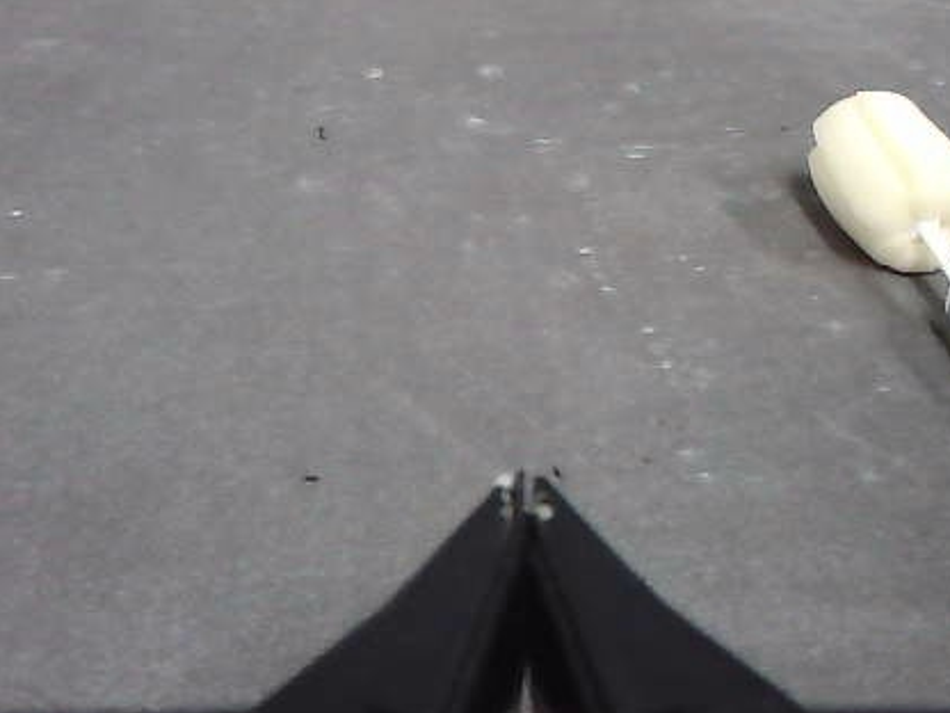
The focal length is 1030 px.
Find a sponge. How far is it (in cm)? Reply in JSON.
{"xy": [889, 174], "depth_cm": 40.5}
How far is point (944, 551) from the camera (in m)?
0.285
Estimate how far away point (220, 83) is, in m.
0.547
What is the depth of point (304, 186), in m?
0.454
